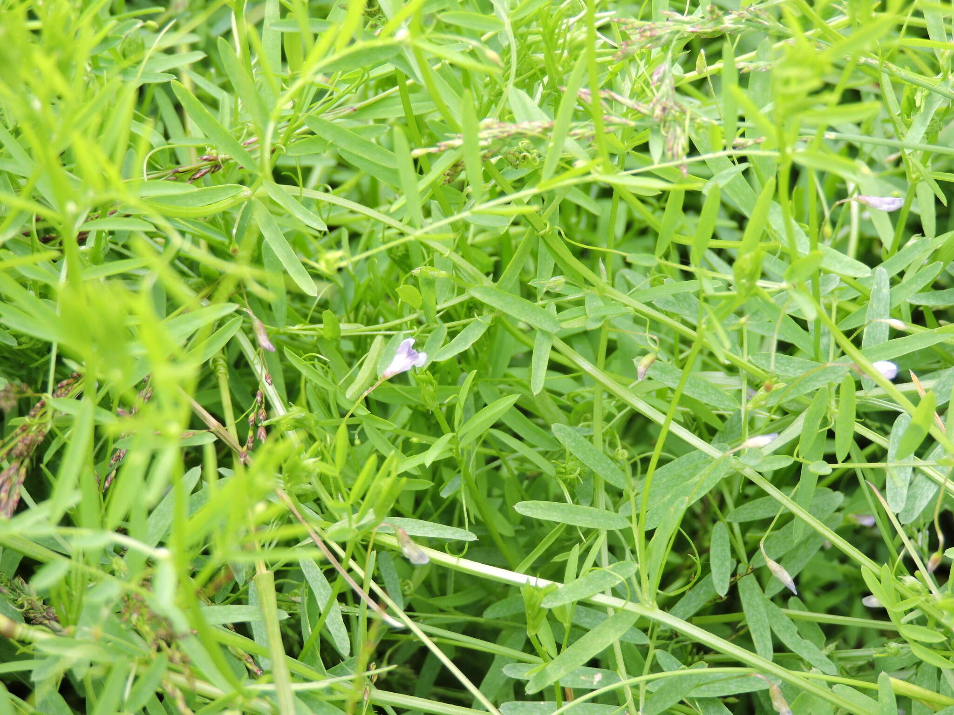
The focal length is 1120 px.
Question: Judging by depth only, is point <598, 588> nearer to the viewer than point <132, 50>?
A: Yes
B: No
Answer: A: Yes

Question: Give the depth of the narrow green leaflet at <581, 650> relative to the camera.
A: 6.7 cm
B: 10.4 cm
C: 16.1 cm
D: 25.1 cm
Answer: C: 16.1 cm

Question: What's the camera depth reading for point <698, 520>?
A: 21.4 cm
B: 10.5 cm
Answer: A: 21.4 cm

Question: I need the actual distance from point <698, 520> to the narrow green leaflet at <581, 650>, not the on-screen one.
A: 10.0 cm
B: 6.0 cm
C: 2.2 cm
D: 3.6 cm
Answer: B: 6.0 cm

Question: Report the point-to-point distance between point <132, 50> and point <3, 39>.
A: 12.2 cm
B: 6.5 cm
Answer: B: 6.5 cm

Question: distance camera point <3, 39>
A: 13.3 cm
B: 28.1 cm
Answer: A: 13.3 cm

